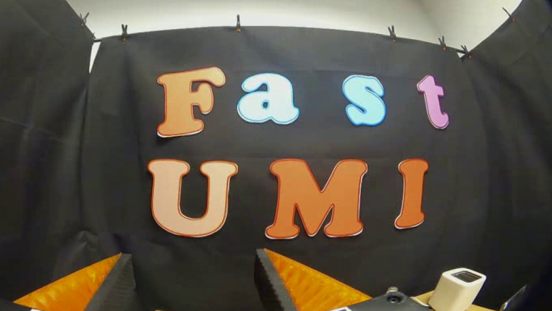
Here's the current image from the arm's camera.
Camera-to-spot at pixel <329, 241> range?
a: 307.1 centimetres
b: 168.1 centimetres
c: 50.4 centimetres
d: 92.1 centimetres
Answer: d
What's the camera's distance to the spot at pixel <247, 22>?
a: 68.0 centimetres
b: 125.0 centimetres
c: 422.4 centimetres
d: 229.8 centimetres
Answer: b
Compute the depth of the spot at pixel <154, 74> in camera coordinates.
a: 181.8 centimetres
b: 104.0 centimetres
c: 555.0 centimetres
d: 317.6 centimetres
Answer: b
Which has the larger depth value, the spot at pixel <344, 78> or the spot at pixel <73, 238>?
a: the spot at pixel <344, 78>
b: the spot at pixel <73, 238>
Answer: a
